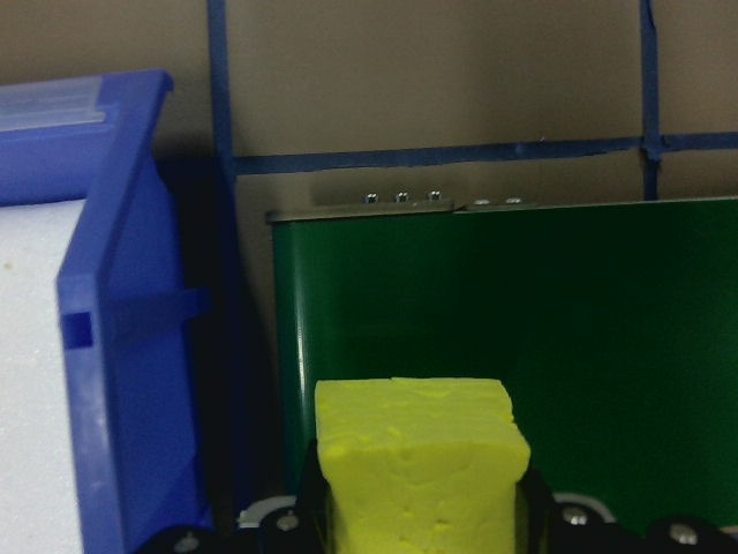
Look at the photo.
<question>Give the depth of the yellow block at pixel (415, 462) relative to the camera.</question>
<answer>about 5.1 in</answer>
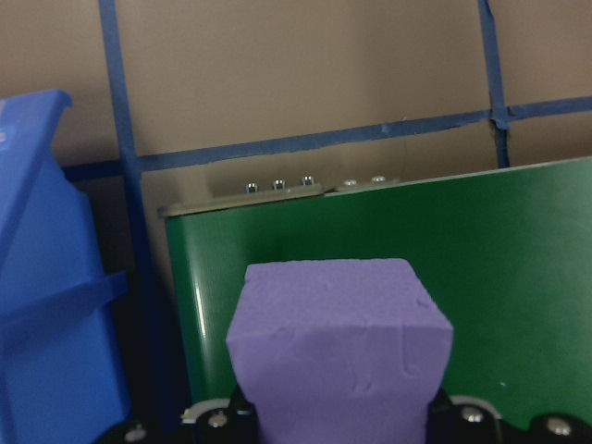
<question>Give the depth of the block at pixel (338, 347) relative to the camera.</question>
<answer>about 4.5 in</answer>
